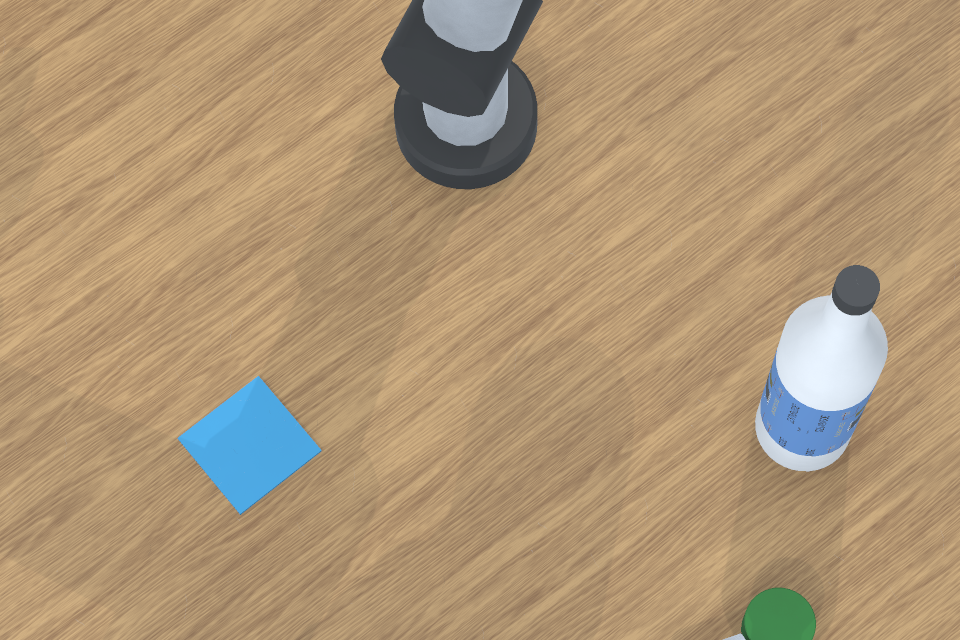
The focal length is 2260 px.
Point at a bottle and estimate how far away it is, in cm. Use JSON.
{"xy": [823, 374], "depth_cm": 159.1}
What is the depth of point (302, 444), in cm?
178.8
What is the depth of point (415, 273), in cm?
184.1
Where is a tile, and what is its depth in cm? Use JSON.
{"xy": [249, 445], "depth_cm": 178.8}
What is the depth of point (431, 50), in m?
1.67
